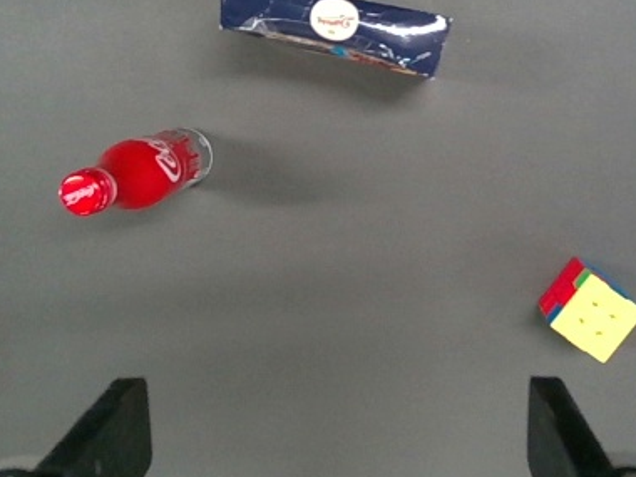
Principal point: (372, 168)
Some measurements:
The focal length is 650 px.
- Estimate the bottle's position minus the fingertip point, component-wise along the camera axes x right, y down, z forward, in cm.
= (-15.4, -4.8, 29.2)
